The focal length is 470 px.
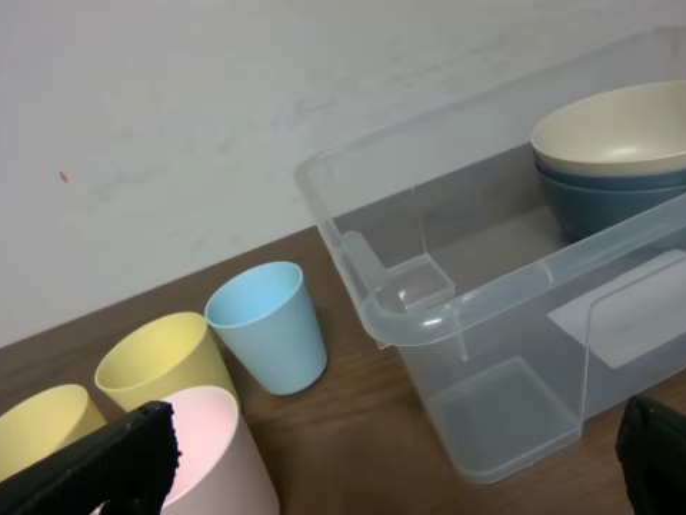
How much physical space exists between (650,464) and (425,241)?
39.9 centimetres

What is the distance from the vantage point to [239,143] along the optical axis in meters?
0.57

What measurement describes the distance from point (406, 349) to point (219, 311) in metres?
0.21

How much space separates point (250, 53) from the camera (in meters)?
0.53

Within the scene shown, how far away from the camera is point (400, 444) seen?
29.5 centimetres

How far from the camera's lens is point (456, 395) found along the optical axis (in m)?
0.21

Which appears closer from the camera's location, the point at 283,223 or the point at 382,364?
the point at 382,364

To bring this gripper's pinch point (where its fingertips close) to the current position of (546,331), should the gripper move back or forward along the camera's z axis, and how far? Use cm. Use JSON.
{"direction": "forward", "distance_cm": 10.6}

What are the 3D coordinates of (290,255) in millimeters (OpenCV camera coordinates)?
(-62, -3, 579)

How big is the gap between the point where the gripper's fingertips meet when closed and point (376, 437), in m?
0.23

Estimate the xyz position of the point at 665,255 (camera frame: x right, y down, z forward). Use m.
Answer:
(0.147, -0.001, 0.197)

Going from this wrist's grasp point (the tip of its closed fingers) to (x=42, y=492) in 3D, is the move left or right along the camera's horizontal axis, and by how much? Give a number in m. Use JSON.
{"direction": "left", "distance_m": 0.048}

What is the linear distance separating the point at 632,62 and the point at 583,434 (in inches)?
14.42

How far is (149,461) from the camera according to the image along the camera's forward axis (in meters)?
0.09

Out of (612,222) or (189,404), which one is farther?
(612,222)

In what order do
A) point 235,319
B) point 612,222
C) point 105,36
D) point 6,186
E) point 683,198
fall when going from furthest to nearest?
point 6,186 > point 105,36 > point 235,319 > point 612,222 > point 683,198

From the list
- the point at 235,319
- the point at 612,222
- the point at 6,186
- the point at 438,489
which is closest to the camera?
the point at 438,489

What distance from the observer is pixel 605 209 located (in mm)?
323

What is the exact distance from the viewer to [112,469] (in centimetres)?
7.9

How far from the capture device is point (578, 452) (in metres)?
0.25

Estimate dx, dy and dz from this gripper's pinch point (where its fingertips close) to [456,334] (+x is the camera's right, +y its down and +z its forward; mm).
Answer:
(38, -3, 91)

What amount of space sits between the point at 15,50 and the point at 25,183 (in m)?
0.14

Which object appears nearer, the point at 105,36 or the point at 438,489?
the point at 438,489

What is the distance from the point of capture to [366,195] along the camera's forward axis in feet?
1.42

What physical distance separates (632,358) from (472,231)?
0.24 m

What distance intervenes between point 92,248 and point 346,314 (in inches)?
13.88

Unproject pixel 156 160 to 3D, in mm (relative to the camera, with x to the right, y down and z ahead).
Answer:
(-216, -113, 563)
